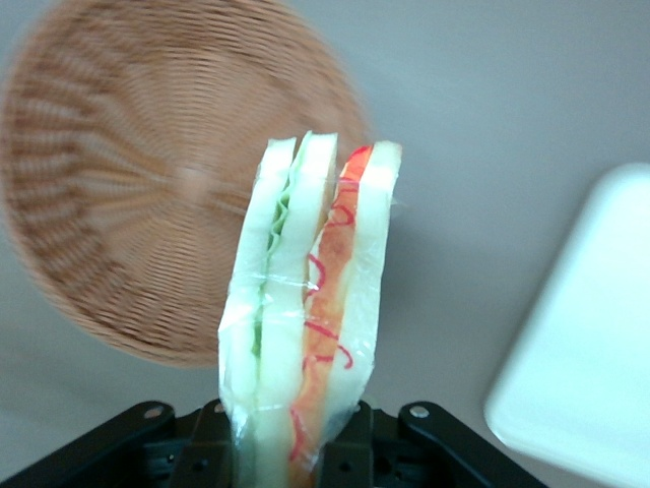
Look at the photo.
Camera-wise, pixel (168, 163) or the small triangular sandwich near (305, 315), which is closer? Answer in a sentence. Of the two, pixel (168, 163) and the small triangular sandwich near (305, 315), the one nearest the camera is the small triangular sandwich near (305, 315).
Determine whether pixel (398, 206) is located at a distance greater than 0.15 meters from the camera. Yes.
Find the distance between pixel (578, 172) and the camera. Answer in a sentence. The estimated depth of pixel (578, 172) from the camera is 0.32 meters.
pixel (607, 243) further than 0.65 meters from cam No.
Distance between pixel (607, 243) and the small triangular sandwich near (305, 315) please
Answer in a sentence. As the crow flies, pixel (607, 243) to the small triangular sandwich near (305, 315) is 0.32 meters.
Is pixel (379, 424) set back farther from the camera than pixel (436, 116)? No.
